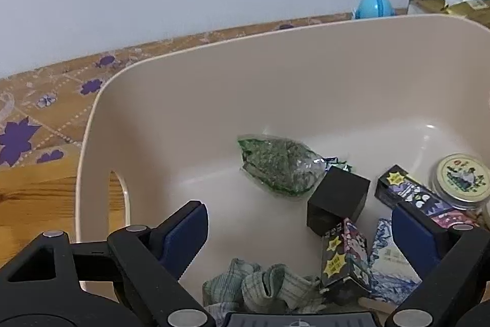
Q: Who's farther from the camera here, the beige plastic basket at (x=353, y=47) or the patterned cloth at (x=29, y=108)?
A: The patterned cloth.
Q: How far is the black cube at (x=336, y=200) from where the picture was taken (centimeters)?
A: 25.8 cm.
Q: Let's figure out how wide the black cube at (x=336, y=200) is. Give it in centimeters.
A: 3.6 cm.
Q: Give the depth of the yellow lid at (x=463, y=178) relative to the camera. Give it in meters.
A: 0.286 m.
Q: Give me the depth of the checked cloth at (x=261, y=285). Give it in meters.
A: 0.209 m.
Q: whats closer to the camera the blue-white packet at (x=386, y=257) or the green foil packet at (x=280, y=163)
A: The blue-white packet.
